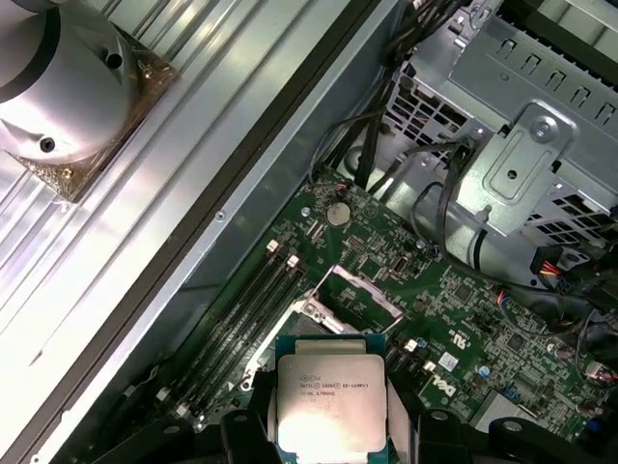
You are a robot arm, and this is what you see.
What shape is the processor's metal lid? It is roughly square with rounded corners.
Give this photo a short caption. Robot gripper holding a processor over a motherboard
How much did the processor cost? Can't tell from the photo.
From where the camera stands, is point x=603, y=189 or point x=333, y=136 closer? Reply in plain English. Between point x=603, y=189 and point x=333, y=136, the one that comes first in depth is point x=603, y=189.
In this photo, does the spot at x=358, y=288 lie less than 500 millimetres from the point the shot was taken from? Return a boolean. true
